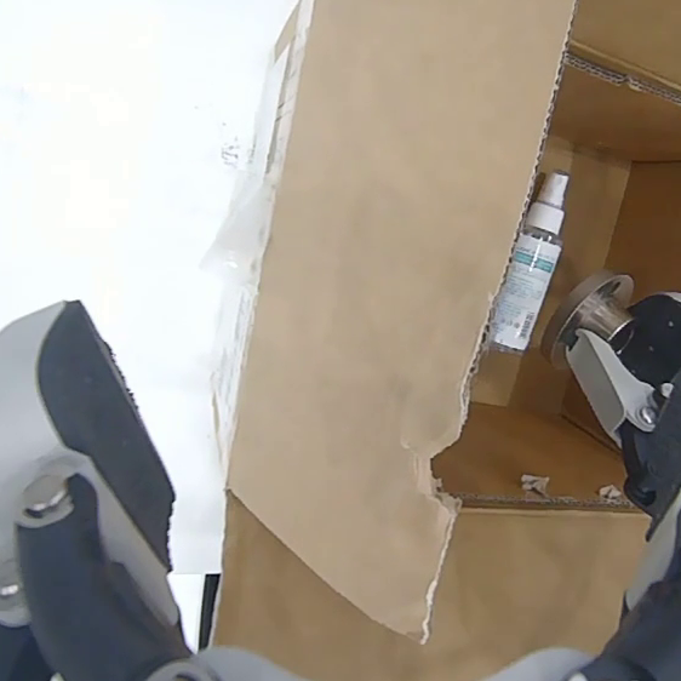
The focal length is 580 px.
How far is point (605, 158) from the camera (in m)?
0.477
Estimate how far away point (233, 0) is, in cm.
35.7
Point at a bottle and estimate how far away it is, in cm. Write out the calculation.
Pixel: (534, 255)
Edges: (503, 350), (563, 172)
Span in the image = √((563 − 503)² + (350 − 172)²) = 188 px
Real span ≈ 14.0 cm
Depth = focal length × real span ÷ span in the image = 580 × 14.0 ÷ 188 = 43.2 cm
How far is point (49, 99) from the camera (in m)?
0.336
